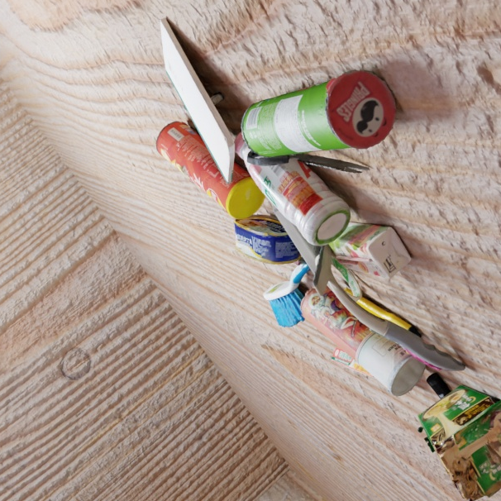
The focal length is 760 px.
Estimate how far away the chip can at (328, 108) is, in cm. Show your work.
Edges: (248, 145), (394, 98)
Physical size across the view ≈ 16.1 cm
Size in pixels = √((394 - 248)² + (145 - 98)²) = 153 px
Depth = focal length × physical size / size in pixels = 760 × 16.1 / 153 = 80.0 cm
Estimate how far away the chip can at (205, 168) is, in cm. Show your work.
Edges: (163, 127), (258, 210)
Physical size across the view ≈ 20.2 cm
Size in pixels = √((258 - 163)² + (210 - 127)²) = 126 px
Depth = focal length × physical size / size in pixels = 760 × 20.2 / 126 = 121.8 cm
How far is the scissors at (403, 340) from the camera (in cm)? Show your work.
Edges: (371, 318), (441, 364)
Physical size across the view ≈ 11.4 cm
Size in pixels = √((441 - 371)² + (364 - 318)²) = 84 px
Depth = focal length × physical size / size in pixels = 760 × 11.4 / 84 = 103.1 cm
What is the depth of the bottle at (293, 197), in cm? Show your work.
Edges: (239, 135), (339, 235)
Physical size across the view ≈ 18.4 cm
Size in pixels = √((339 - 239)² + (235 - 135)²) = 141 px
Depth = focal length × physical size / size in pixels = 760 × 18.4 / 141 = 99.2 cm
